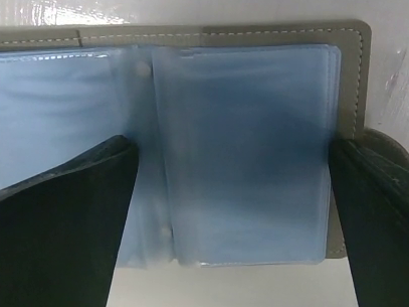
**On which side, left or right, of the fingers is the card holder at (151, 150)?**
The lateral correction needed for the card holder at (151, 150) is to the left.

